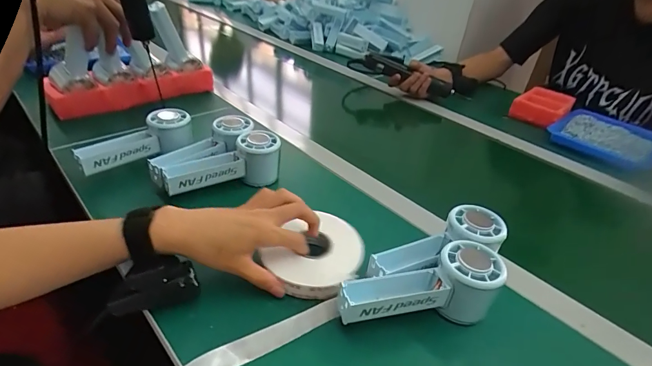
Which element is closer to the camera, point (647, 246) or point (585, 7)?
point (585, 7)

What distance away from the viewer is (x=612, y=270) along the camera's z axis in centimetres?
114.3

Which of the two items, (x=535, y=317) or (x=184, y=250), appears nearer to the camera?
(x=184, y=250)

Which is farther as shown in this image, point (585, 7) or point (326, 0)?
point (326, 0)

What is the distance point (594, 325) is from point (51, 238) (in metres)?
0.521

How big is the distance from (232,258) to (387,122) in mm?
670

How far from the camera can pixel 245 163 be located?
48.3 centimetres

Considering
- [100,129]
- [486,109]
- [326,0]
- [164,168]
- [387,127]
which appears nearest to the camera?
[164,168]

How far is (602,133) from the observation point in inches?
29.06

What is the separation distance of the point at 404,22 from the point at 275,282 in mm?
994

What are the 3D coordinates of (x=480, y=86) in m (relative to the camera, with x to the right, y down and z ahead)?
(0.381, -0.240, 0.924)

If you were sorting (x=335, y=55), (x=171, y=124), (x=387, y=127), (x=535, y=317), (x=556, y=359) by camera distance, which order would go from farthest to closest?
(x=335, y=55), (x=387, y=127), (x=171, y=124), (x=535, y=317), (x=556, y=359)

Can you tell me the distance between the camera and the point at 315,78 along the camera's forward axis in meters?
1.075

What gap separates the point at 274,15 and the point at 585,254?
1.267 meters

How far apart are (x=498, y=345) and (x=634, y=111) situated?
2.781ft

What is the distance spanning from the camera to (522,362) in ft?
1.070

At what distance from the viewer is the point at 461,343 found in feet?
1.104

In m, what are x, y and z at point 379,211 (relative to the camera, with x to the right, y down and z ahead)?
(0.071, 0.037, 0.497)

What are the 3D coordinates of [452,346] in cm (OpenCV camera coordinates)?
(11.2, 14.6, 33.2)

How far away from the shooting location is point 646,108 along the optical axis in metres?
0.857

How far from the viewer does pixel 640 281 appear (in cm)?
109.0

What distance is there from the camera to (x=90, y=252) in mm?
333

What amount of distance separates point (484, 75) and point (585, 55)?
23.5 centimetres
